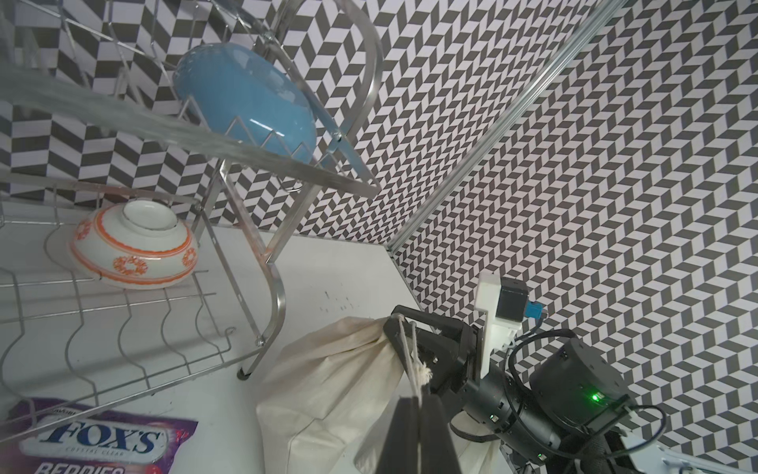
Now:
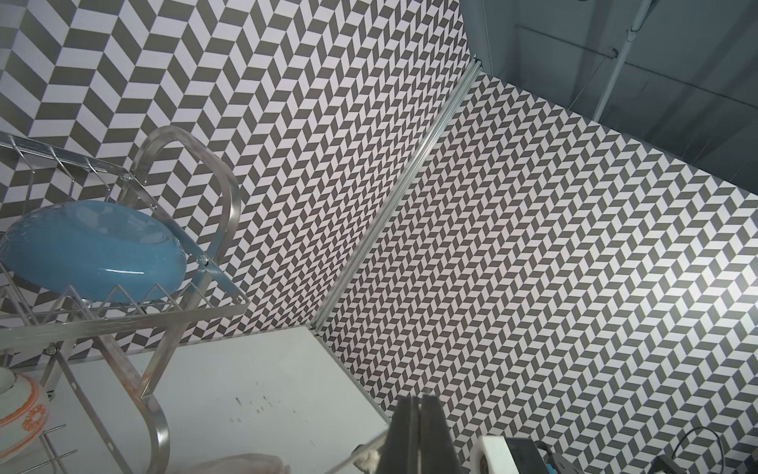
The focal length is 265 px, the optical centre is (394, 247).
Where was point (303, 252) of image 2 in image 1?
[398, 169]
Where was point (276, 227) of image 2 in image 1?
[379, 135]
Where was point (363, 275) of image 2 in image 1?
[447, 208]
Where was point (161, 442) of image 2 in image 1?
[279, 306]
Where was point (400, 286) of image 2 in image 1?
[486, 228]
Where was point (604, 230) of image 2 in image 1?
out of view
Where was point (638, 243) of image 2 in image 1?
out of view
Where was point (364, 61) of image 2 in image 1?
out of view
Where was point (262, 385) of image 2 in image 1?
[344, 287]
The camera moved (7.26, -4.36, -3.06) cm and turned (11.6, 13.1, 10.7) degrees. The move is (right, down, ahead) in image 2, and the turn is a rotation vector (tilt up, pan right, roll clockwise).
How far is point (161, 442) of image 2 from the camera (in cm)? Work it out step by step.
Match in image 1: (279, 306)
Lens distortion: small, but non-square pixels can throw off triangulation
Estimated depth ≈ 28.3 cm
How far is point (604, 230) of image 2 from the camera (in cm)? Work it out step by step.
Match in image 1: out of view, so can't triangulate
Estimated depth ≈ 65.1 cm
